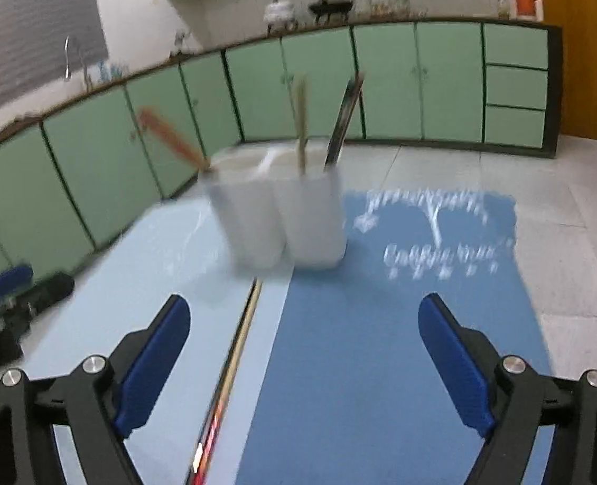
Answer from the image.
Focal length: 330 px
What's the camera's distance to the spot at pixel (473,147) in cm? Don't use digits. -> One hundred sixty-one centimetres
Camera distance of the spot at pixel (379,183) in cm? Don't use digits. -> One hundred fifty-two centimetres
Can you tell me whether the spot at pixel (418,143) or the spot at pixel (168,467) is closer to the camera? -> The spot at pixel (168,467)
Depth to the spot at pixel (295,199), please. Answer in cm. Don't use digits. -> Thirty-two centimetres
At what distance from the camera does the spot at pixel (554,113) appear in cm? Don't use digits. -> One hundred twenty-four centimetres
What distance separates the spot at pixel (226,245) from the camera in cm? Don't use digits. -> Forty-three centimetres
